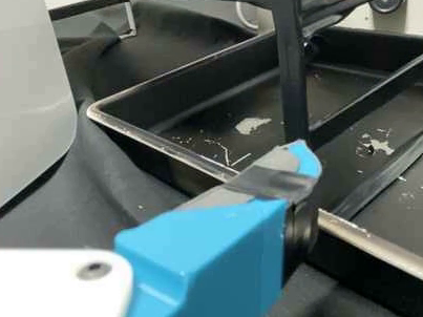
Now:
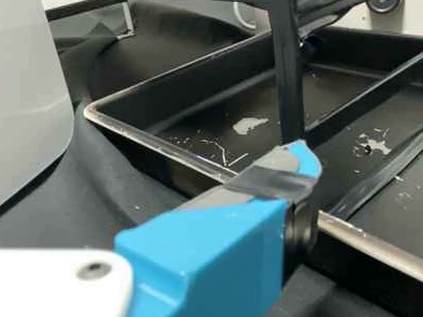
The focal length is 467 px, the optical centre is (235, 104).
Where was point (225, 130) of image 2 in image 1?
[227, 130]
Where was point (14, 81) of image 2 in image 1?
[17, 80]
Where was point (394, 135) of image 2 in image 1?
[397, 136]
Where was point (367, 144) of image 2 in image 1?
[370, 144]
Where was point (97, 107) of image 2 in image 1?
[100, 107]
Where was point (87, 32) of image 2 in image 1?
[89, 32]
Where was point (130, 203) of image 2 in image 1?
[133, 202]
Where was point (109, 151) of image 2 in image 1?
[112, 151]
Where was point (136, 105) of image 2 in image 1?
[139, 105]
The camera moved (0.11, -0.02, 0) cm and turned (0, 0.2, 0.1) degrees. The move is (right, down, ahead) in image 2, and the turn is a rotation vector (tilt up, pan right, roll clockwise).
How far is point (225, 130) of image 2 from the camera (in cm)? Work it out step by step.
Match in image 1: (227, 130)
Lens distortion: small
With the camera's turn undone = (227, 130) rotated by (0, -0.2, -0.1) degrees = (225, 130)
Parallax in x = 225 − 225 = 0 px, too small to triangulate
Depth by eye ≈ 41.9 cm
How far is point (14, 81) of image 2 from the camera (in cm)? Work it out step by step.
Match in image 1: (17, 80)
Lens distortion: small
With the camera's turn undone = (17, 80) rotated by (0, -0.2, -0.1) degrees = (15, 80)
Parallax in x = 15 − 14 = 1 px, too small to triangulate
Depth by eye ≈ 34.1 cm
